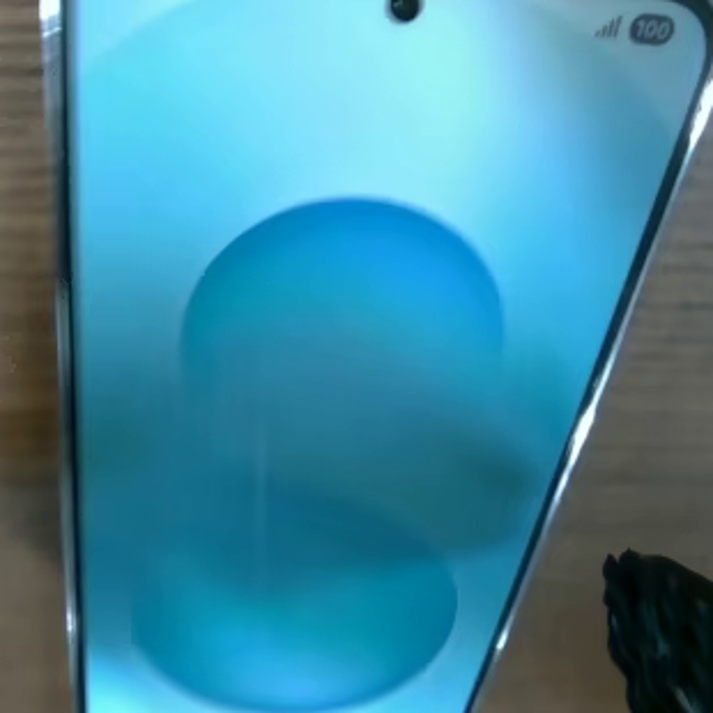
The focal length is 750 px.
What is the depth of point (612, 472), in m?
0.119
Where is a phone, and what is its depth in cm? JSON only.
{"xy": [378, 125], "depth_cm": 8.3}
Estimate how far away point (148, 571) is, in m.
0.112
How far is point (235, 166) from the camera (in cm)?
8.5
